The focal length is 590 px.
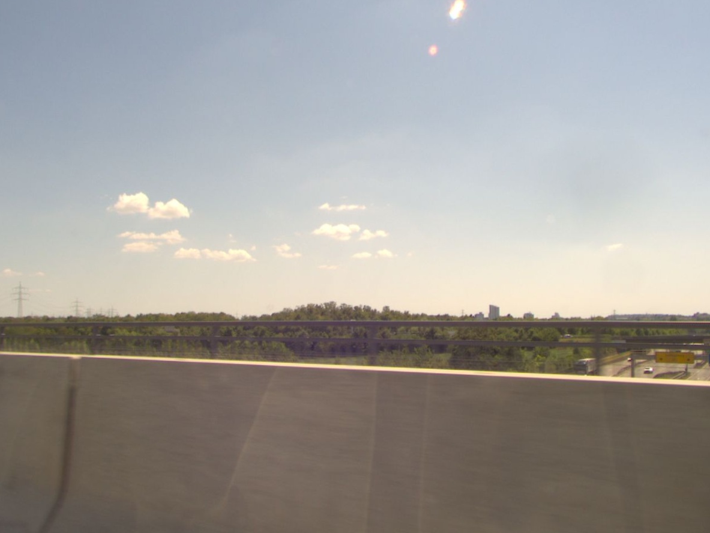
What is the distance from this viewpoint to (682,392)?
4570mm

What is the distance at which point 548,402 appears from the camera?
199 inches

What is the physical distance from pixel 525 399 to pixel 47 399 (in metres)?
3.84

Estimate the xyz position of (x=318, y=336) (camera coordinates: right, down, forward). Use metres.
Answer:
(-0.39, 0.73, 6.27)

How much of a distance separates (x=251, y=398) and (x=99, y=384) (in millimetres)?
53397

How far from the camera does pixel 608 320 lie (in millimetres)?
4907

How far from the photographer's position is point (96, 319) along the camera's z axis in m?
7.88

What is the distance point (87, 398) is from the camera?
3.52 m

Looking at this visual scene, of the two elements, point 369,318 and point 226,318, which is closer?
point 369,318

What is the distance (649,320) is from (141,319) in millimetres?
5760

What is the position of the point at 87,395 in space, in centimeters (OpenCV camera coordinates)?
(-166, 76, 354)

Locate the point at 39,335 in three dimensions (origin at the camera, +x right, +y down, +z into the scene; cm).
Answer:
(-460, 96, 835)

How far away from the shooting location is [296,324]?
642 cm

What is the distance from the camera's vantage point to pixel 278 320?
6464 mm

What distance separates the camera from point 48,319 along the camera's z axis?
27.3 ft

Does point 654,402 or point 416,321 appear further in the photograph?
point 416,321

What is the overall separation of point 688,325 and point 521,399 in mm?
1406

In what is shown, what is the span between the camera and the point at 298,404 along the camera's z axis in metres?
60.1

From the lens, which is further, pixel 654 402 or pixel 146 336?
pixel 146 336

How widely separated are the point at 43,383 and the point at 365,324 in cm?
309

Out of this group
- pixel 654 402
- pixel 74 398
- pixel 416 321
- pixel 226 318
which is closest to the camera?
pixel 74 398

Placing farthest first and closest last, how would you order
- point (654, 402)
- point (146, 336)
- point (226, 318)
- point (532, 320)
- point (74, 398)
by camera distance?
point (146, 336) → point (226, 318) → point (532, 320) → point (654, 402) → point (74, 398)

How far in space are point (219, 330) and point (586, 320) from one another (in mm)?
4073
